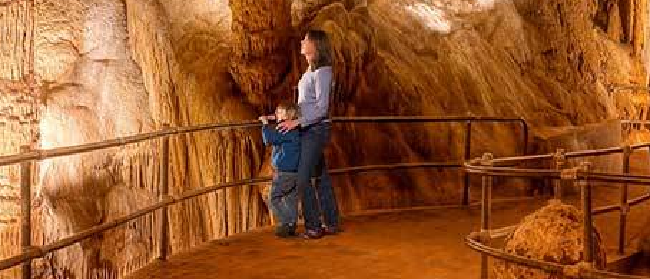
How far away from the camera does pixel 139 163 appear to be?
16.5 meters

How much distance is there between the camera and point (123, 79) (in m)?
16.9

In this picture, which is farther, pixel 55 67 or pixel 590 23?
pixel 590 23

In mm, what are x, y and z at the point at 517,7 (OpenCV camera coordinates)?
(3545, -2428, 22103)

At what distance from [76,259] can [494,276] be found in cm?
986

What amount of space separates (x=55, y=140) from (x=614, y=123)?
968 centimetres

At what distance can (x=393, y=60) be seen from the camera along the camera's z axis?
18345 mm

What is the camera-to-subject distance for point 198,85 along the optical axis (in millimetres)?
15840

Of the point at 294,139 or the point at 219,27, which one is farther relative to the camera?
the point at 219,27

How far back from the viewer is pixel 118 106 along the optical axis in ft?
55.2

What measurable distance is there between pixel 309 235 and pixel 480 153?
8212 millimetres

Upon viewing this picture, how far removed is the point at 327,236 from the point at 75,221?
24.0 feet

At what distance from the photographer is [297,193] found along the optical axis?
9.67m

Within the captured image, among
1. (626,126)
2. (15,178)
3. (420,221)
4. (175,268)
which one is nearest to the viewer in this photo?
(175,268)

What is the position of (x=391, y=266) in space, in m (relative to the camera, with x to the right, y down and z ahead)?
(0.47, 0.90, 8.49)

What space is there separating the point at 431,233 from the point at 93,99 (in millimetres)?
7972

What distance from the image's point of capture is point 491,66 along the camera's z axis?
2034 cm

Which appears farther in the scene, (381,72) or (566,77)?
(566,77)

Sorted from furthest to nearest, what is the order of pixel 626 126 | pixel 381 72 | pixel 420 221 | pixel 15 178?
pixel 626 126 > pixel 381 72 > pixel 15 178 > pixel 420 221

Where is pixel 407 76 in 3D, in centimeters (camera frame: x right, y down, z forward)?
(126, -97, 1834)

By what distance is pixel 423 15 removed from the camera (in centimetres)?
2011

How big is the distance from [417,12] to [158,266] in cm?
1252

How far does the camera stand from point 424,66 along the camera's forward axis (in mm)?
19066
